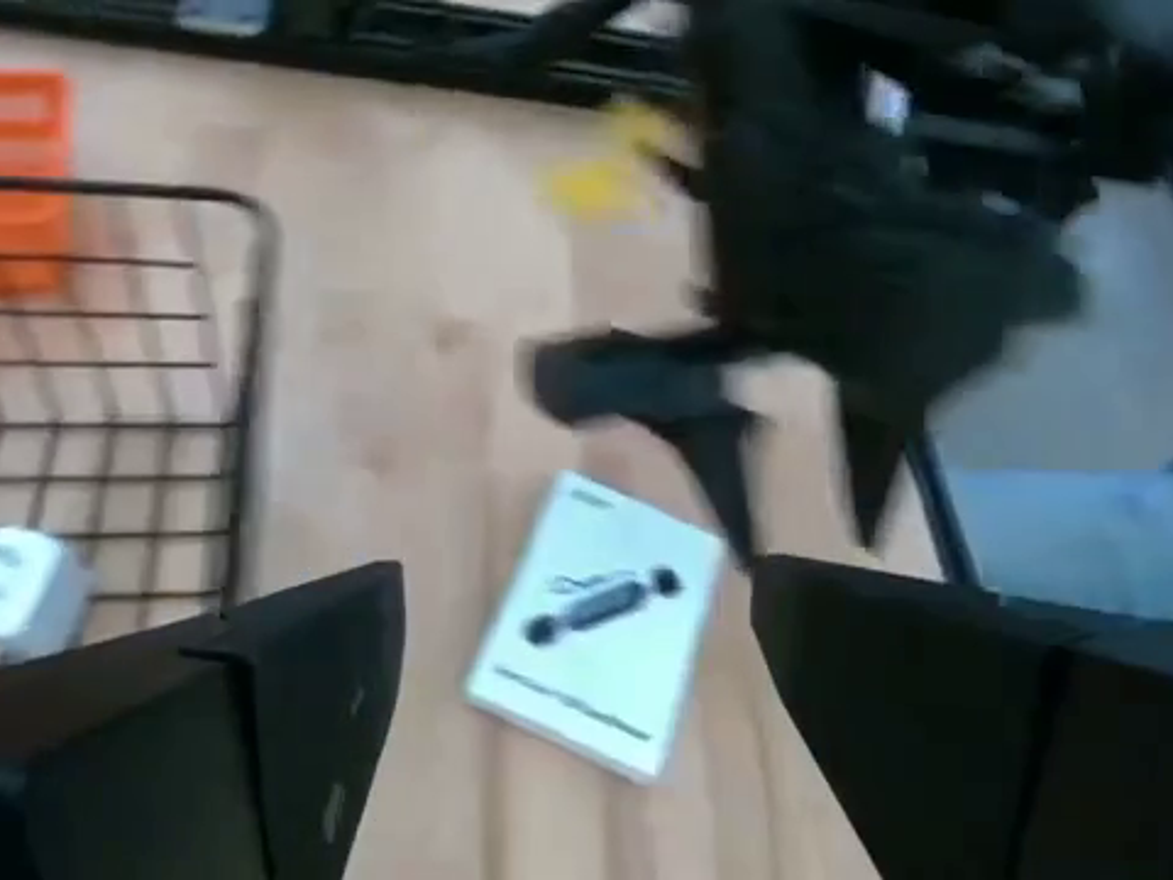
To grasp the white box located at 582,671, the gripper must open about 3.3 inches.
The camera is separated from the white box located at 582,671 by 12.9 inches.
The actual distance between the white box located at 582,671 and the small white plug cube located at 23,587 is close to 8.5 inches.
